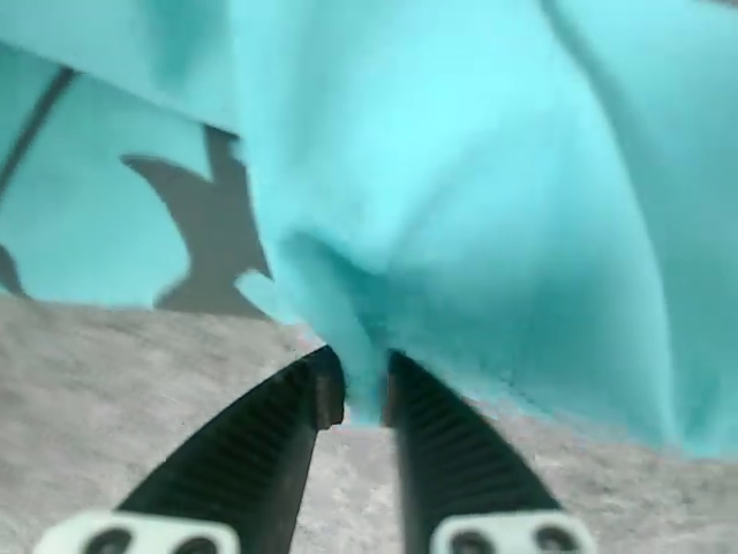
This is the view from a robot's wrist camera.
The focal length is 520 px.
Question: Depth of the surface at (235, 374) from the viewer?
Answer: 14.3 centimeters, roughly.

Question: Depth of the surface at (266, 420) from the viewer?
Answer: 10.2 centimeters, roughly.

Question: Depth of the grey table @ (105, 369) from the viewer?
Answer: 14.7 centimeters, roughly.

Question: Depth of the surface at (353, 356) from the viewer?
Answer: 12.4 centimeters, roughly.

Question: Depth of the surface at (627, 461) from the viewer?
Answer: 15.3 centimeters, roughly.

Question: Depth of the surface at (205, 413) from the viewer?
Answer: 15.4 centimeters, roughly.

